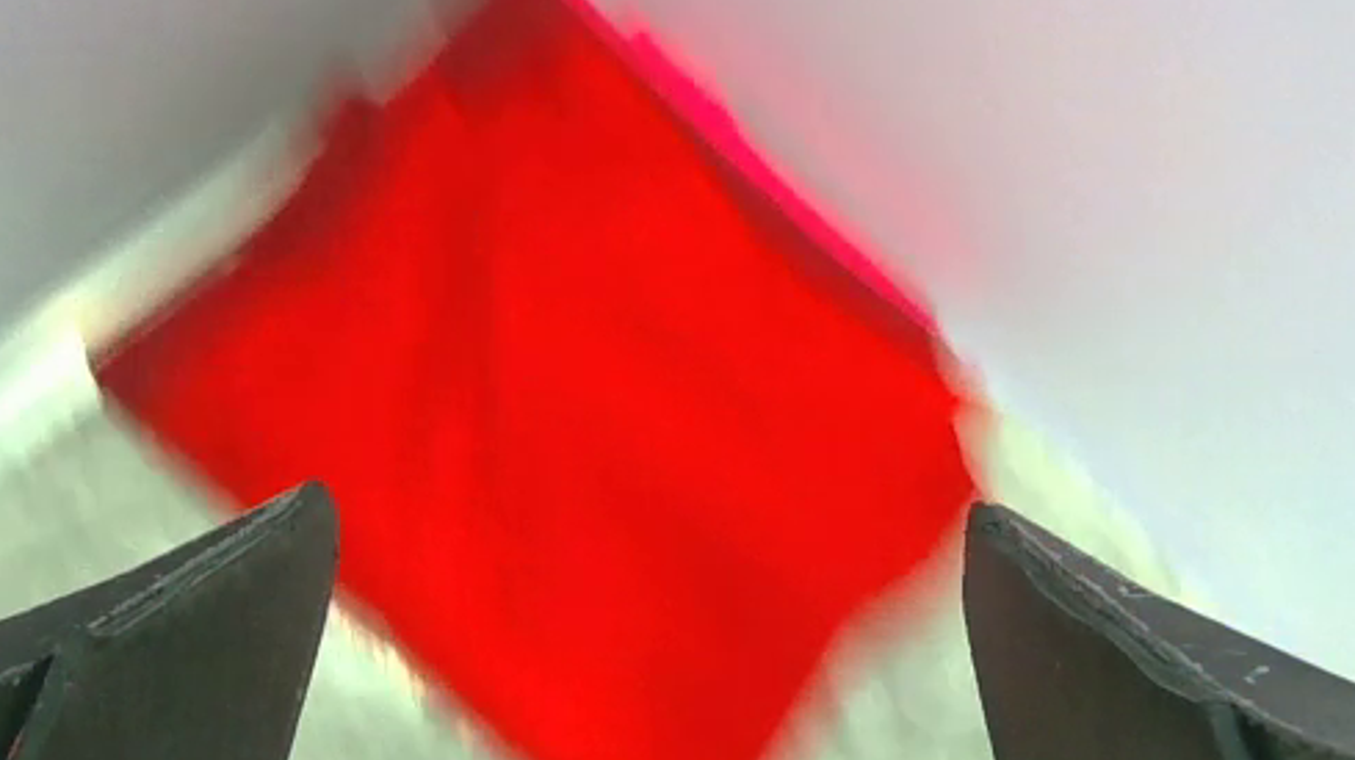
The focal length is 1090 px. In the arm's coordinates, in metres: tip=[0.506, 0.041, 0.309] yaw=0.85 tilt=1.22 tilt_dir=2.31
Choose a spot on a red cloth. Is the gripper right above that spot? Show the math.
Red cloth: at (629, 443)
Going straight down, the gripper lands at: (480, 659)
Offset right in the image ≈ 0.053 m
Offset up in the image ≈ 0.085 m
Image right, in the arm's axes = (cos(yaw), sin(yaw)) = (cos(0.85), sin(0.85)) = (0.660, 0.751)
Image up, in the arm's axes = (-sin(yaw), cos(yaw)) = (-0.751, 0.660)
Move = offset right × image right + offset up × image up = 0.053 × (0.660, 0.751) + 0.085 × (-0.751, 0.660) = (-0.029, 0.096) m
Target = tip + move = (0.506, 0.041) + (-0.029, 0.096) = (0.477, 0.137) m
Distance to move = √((-0.029)² + 0.096²) = 0.100 m
Lined up (within 0.02 m)? 0.100 ≥ 0.02, so no
